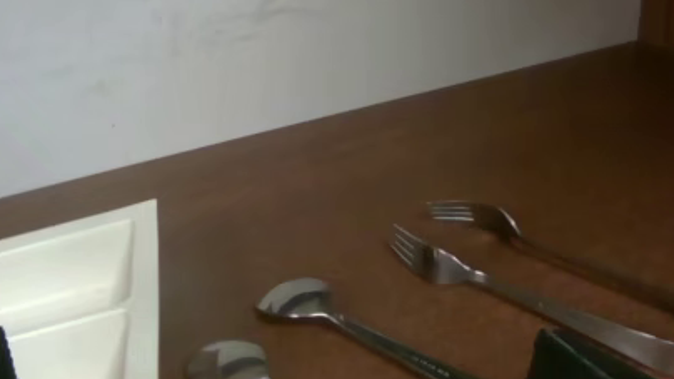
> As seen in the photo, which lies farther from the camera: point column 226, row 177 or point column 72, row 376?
Point column 226, row 177 is further.
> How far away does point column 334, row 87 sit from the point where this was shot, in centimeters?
About 64.0 centimetres.
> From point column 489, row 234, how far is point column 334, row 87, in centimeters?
About 29.3 centimetres, straight-line.
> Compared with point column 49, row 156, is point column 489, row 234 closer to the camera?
Yes.
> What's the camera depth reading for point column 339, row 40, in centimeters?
That's 61.5 centimetres.
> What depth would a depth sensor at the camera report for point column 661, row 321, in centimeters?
Approximately 33.3 centimetres.
